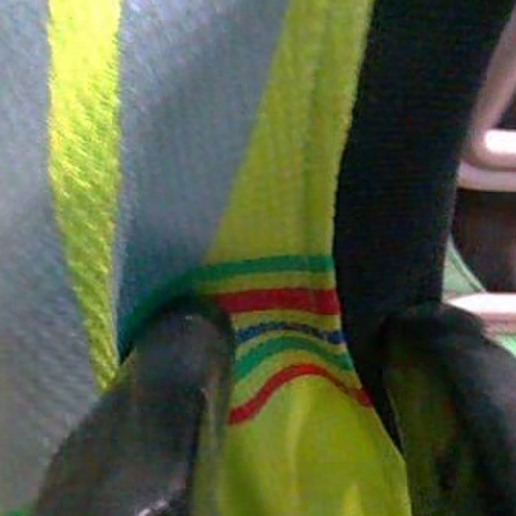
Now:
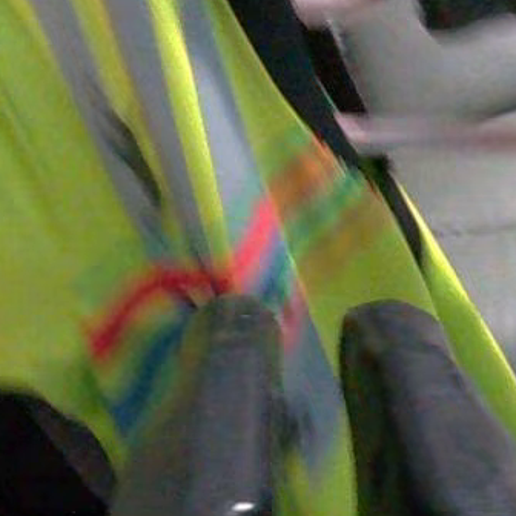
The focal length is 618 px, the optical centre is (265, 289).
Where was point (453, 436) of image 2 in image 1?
on the gripper
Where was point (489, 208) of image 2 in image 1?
out of view
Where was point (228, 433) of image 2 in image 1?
on the gripper
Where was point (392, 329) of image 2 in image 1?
on the gripper
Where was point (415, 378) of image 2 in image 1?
on the gripper
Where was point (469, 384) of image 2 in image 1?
on the gripper
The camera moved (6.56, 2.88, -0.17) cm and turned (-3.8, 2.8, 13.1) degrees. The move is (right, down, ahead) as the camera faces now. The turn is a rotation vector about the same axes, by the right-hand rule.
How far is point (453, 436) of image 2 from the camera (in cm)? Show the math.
Same point in image 1: it moves with the camera, so can't triangulate
Depth ≈ 6.1 cm
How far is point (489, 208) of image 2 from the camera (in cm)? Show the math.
Same point in image 1: out of view, so can't triangulate
Depth ≈ 71.5 cm
